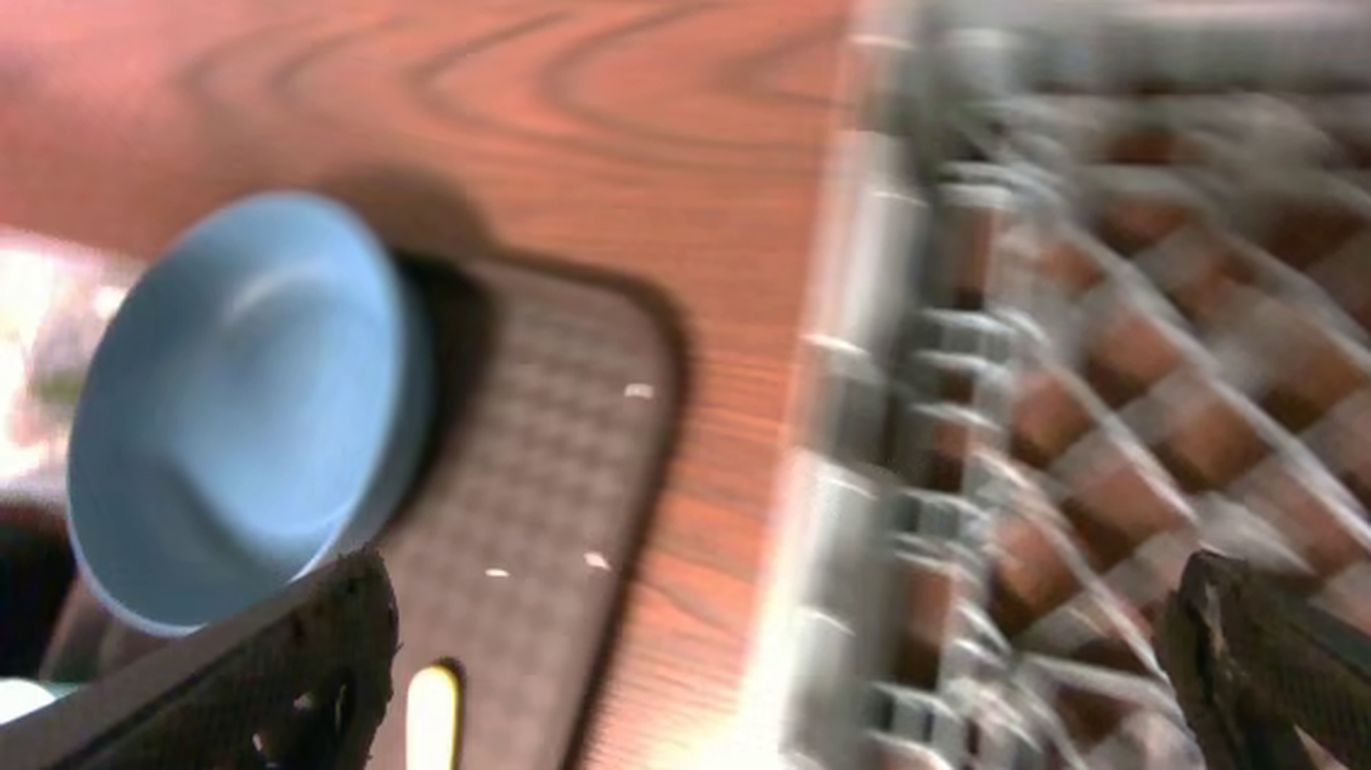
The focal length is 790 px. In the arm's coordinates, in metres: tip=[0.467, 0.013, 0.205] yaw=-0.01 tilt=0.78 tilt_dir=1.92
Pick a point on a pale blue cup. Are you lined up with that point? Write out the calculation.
Pale blue cup: pixel (256, 397)
Where the gripper would land if lowered straight down: (956, 585)
Error right in the image: about -0.355 m
Error up in the image: about 0.087 m
Image right, in the arm's axes = (cos(yaw), sin(yaw)) = (cos(-0.01), sin(-0.01)) = (1.000, -0.010)
Image up, in the arm's axes = (-sin(yaw), cos(yaw)) = (0.010, 1.000)
Move = error right * image right + error up * image up = -0.355 * (1.000, -0.010) + 0.087 * (0.010, 1.000) = (-0.354, 0.091) m
Goal = tip + move = (0.467, 0.013) + (-0.354, 0.091) = (0.113, 0.104) m
Distance to move = sqrt((-0.354)^2 + 0.091^2) = 0.366 m
Lined up (within 0.02 m)? 0.366 >= 0.02, so no
